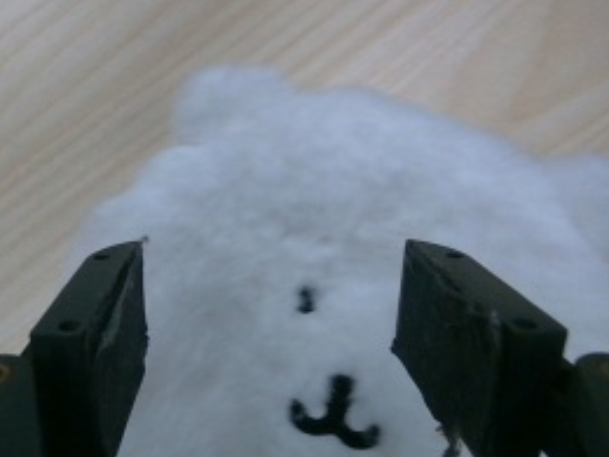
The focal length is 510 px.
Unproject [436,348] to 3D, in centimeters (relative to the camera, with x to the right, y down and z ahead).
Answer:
(2.2, 2.0, 8.9)

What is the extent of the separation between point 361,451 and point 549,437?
0.199 ft

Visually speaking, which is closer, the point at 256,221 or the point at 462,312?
the point at 462,312

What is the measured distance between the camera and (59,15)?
0.169 m

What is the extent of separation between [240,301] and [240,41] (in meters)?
0.093

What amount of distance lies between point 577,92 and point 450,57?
0.041 m

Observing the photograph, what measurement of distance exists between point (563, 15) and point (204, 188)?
13.8 centimetres

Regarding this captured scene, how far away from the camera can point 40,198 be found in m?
0.152

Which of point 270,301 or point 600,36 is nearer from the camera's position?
point 270,301

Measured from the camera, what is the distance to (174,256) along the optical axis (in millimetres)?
124

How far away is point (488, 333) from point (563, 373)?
11mm

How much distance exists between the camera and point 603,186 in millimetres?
169

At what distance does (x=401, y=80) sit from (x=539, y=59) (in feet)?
0.148

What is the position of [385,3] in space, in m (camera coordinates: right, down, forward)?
(0.026, -0.076, 0.179)

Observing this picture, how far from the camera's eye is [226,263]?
127 mm

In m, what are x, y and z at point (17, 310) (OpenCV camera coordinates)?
(-0.087, 0.025, 0.143)

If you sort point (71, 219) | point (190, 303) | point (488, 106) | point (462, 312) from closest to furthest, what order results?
point (462, 312) → point (190, 303) → point (71, 219) → point (488, 106)

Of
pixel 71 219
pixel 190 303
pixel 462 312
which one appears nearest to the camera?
pixel 462 312

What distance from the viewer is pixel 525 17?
0.181 meters

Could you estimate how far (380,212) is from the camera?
5.20 inches

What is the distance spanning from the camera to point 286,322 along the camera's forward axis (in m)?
0.128

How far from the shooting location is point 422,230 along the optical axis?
13.3 centimetres

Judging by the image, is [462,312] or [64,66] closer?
[462,312]
